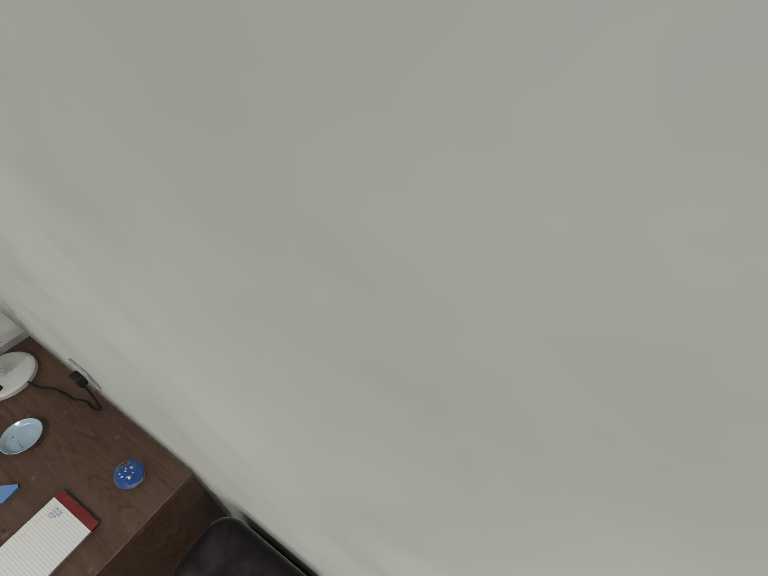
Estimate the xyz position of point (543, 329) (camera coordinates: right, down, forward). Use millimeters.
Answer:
(50, 13, 137)

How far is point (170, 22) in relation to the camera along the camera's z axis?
146 millimetres

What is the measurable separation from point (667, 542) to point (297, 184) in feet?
0.654

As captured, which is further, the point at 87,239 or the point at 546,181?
the point at 87,239

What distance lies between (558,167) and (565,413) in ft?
0.310

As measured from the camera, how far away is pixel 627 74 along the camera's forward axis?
0.084 metres

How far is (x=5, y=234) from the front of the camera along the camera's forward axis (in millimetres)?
564

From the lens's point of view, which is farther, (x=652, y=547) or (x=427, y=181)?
(x=652, y=547)

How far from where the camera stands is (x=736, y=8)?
2.76 inches

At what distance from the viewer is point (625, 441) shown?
0.485 feet

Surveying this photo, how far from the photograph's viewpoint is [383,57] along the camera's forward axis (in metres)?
0.110

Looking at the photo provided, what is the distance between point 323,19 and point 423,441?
7.97 inches

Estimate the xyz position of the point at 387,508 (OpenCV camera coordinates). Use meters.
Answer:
(0.003, 0.182, 0.357)

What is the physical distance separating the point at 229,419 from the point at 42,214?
273mm

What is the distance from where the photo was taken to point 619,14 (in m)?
0.079

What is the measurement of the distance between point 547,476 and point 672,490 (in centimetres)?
5.0

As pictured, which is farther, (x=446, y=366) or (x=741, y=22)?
(x=446, y=366)

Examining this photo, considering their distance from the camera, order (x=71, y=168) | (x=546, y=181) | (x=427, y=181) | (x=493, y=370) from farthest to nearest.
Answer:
(x=71, y=168) → (x=493, y=370) → (x=427, y=181) → (x=546, y=181)

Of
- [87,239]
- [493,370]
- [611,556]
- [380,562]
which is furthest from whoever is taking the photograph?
[380,562]

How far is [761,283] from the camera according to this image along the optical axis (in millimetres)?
93

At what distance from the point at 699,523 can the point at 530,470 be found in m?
0.062

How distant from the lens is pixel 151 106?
18.4 cm

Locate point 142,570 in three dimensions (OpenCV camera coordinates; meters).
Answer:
(-0.654, 0.765, 1.173)
